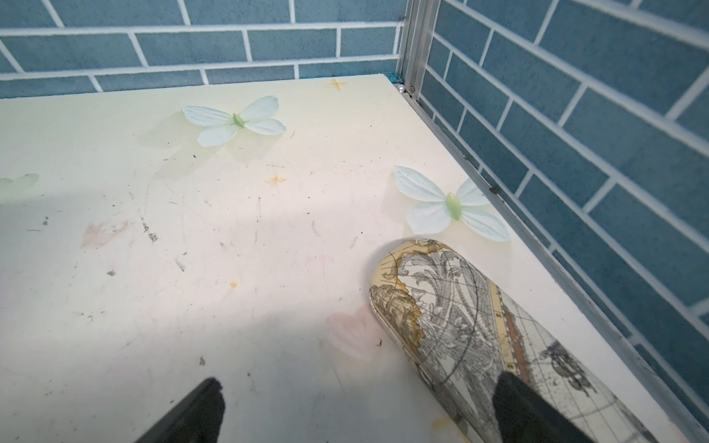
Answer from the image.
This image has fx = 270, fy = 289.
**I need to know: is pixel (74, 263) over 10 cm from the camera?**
Yes.

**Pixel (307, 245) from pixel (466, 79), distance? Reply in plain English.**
I'd say 29.7 cm.

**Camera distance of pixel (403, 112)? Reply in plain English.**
34.9 cm, roughly.

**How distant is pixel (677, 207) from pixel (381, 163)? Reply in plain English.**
Best guess: 21.7 cm.

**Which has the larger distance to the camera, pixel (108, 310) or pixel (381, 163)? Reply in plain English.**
The more distant is pixel (381, 163).

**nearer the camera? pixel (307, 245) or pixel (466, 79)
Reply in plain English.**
Looks like pixel (307, 245).

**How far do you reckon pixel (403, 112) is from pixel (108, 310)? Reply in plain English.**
Close to 33.1 cm.

